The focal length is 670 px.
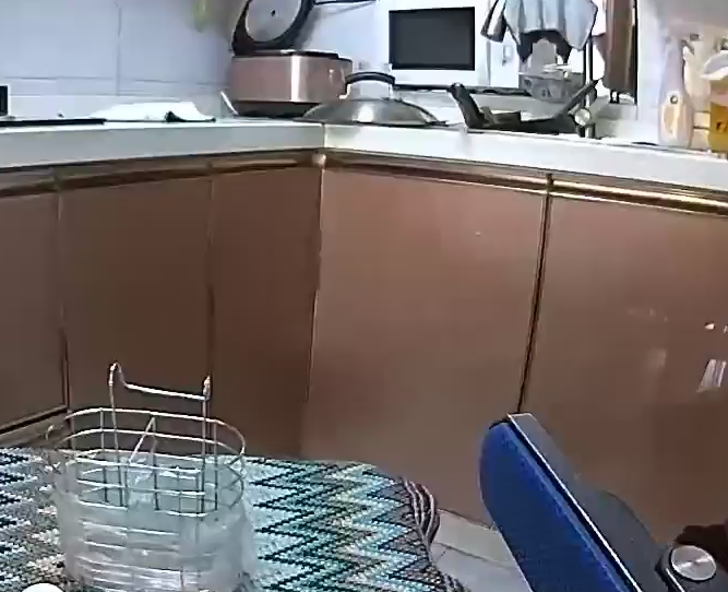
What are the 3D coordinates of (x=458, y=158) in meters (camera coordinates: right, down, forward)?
(0.170, -0.231, 1.147)

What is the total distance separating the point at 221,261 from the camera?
1.090m

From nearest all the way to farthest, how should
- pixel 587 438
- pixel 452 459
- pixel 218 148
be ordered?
pixel 218 148
pixel 587 438
pixel 452 459

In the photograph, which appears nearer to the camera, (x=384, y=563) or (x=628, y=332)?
(x=384, y=563)

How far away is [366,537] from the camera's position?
1.943 ft

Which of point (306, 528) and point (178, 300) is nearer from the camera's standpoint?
point (306, 528)

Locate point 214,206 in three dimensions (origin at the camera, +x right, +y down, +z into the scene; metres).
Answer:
(-0.237, -0.141, 1.045)

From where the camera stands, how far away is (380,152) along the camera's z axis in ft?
3.987

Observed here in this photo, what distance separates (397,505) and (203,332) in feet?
1.811

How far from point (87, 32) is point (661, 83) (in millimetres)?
1342

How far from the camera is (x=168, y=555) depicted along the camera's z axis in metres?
0.456

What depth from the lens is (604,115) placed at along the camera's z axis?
1430 millimetres

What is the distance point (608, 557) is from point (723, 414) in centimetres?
110.1

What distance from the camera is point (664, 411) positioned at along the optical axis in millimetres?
1056

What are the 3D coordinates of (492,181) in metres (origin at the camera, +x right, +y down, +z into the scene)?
(0.225, -0.188, 1.132)

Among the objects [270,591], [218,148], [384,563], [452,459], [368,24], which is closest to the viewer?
[270,591]

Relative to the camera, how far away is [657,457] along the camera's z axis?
3.522 feet

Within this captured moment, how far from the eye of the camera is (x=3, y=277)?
731mm

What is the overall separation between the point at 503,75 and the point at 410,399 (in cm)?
81.4

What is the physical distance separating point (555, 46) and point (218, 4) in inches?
36.02

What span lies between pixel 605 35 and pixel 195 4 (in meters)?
1.063

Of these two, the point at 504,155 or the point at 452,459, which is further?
the point at 452,459

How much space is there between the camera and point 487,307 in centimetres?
118.5
